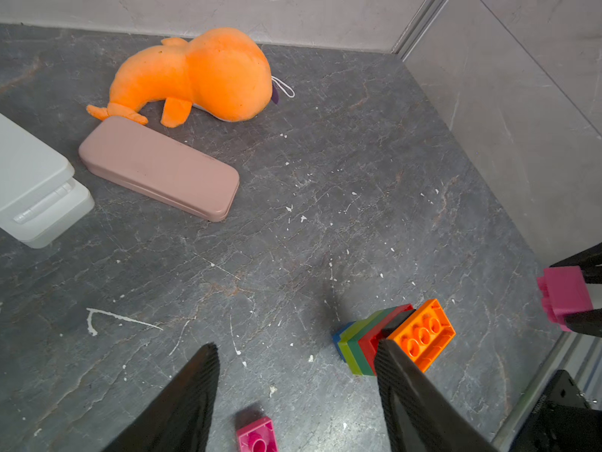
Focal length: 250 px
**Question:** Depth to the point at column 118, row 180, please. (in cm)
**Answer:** approx. 27.2 centimeters

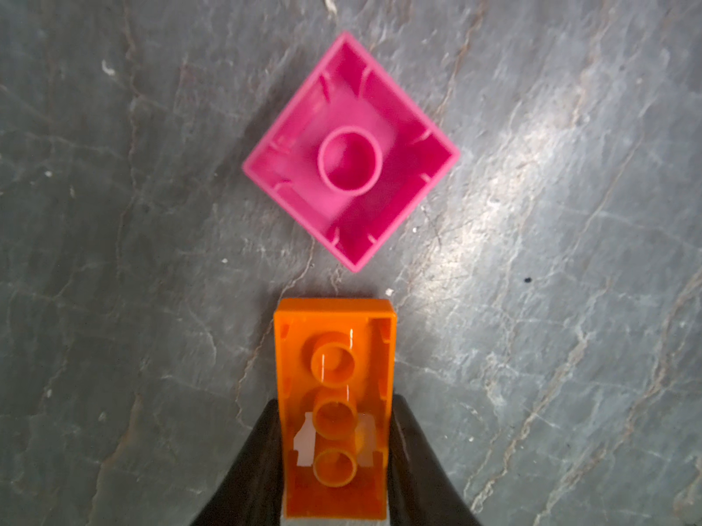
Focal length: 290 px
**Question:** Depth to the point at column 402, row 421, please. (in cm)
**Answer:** approx. 8.5 centimeters

